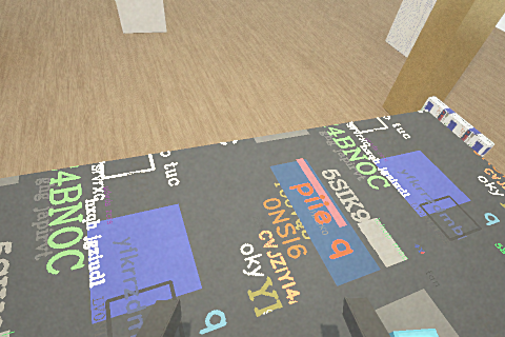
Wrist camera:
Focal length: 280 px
How far laterally do the gripper fingers have to travel to be aligned with the point at 449,134?
A) 221 millimetres to the left
B) 221 millimetres to the right
-> B
Straight-line distance, gripper fingertips to the point at 459,175?
A) 553 millimetres
B) 123 millimetres
C) 261 millimetres
D) 58 millimetres
-> C
Would lining up on the point at 4,315 mean heading right?
A) No
B) Yes
-> A
Would moving the gripper 35 millimetres in its pointing direction leave it still before the point at 4,315?
A) No
B) Yes
-> A
